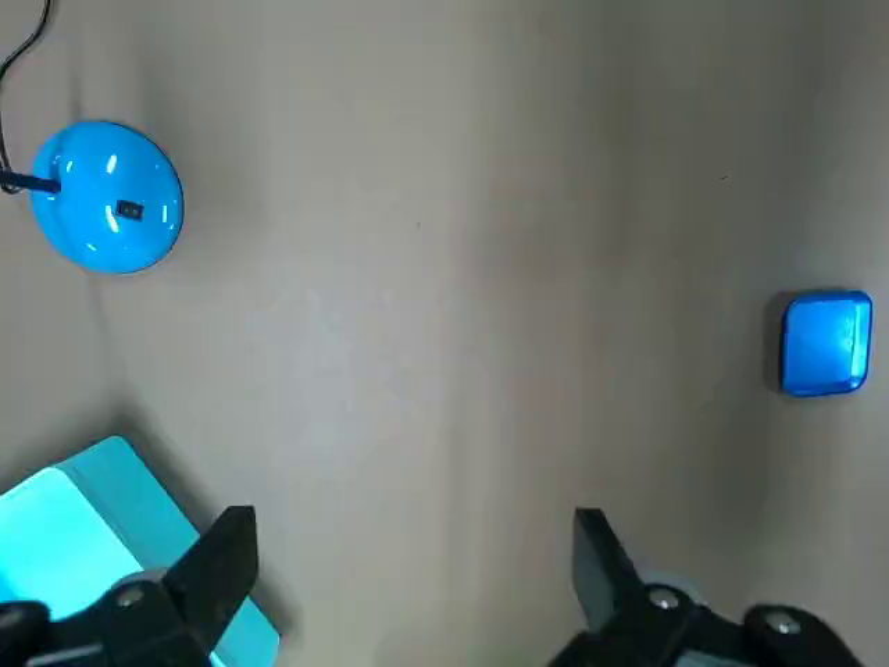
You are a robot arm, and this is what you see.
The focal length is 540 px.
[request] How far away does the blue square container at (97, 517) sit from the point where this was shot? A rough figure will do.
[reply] approx. 49 centimetres
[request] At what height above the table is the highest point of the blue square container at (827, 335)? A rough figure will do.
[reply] approx. 3 centimetres
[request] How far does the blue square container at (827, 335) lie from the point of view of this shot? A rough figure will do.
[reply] approx. 54 centimetres
